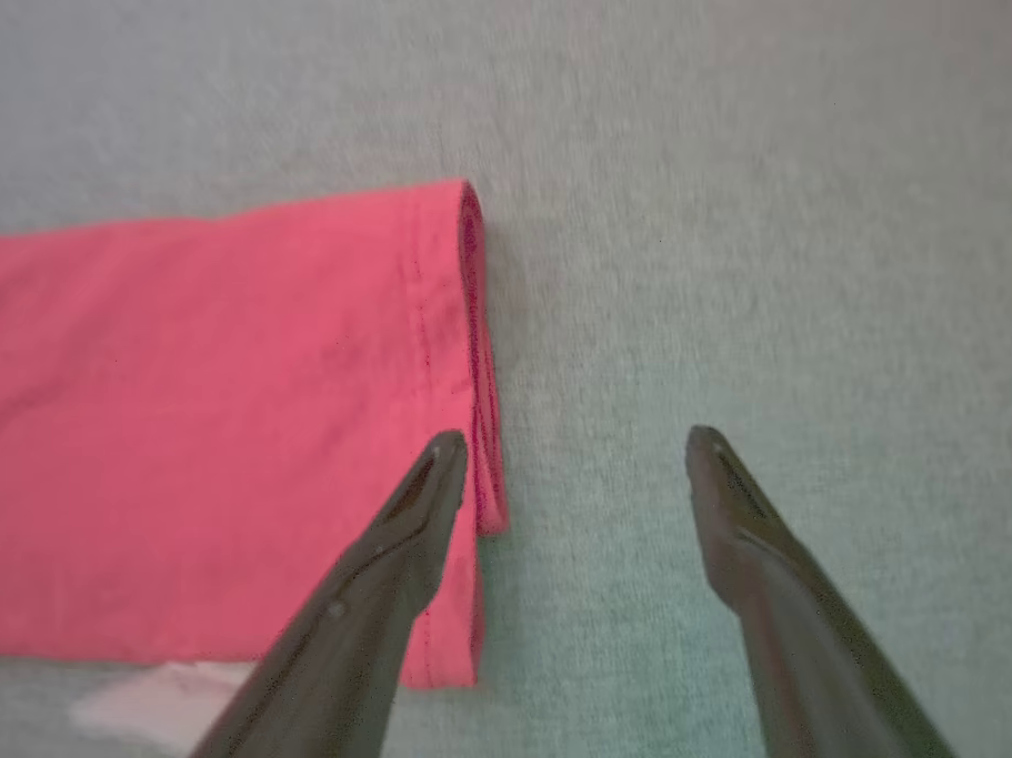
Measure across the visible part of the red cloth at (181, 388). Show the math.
True size ≈ 12.5 cm
Edge pixels: (181, 220), (181, 659)
Size in the image = 659 − 220 = 439 px
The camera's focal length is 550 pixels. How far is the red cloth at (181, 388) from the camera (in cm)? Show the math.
Depth = focal length × true size ÷ size in the image = 550 × 12.5 ÷ 439 = 15.7 cm
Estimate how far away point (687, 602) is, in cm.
14.8
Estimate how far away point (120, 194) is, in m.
0.175
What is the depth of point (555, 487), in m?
0.154
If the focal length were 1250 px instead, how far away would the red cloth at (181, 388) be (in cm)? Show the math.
Depth = focal length × true size ÷ size in the image = 1250 × 12.5 ÷ 439 = 35.6 cm
